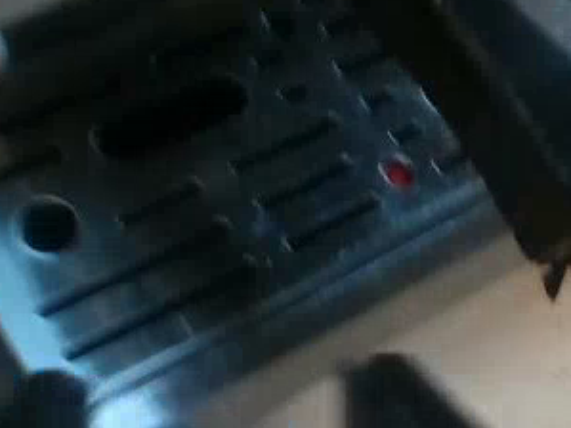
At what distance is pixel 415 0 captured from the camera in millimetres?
232

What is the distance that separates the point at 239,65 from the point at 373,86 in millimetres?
46

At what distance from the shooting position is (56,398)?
0.346 ft

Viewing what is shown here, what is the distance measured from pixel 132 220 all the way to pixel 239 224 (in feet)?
0.109

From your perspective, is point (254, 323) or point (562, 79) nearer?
point (562, 79)

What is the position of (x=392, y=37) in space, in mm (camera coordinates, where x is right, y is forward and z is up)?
(22, 241, 36)

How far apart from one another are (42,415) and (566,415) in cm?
33.5

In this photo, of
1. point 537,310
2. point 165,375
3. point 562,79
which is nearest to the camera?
point 562,79

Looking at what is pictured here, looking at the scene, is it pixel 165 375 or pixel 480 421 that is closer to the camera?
pixel 165 375

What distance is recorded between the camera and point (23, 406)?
104 millimetres

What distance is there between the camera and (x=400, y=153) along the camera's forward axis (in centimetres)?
38.2

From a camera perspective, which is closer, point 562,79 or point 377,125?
point 562,79

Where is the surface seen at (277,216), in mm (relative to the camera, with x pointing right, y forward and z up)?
(-2, 361, -1)

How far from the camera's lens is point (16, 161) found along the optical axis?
0.351 metres

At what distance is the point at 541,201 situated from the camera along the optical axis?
0.729ft

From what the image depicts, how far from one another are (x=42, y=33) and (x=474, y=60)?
0.182 metres

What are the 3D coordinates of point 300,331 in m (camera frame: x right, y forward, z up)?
(0.004, 0.347, -0.035)

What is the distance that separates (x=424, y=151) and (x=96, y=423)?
0.142 metres

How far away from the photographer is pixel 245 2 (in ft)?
1.314

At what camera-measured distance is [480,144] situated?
0.231 m

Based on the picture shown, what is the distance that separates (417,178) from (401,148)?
0.012 m

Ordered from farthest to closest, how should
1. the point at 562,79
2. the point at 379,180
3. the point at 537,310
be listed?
the point at 537,310 > the point at 379,180 > the point at 562,79

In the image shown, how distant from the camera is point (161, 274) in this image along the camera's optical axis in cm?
34.2
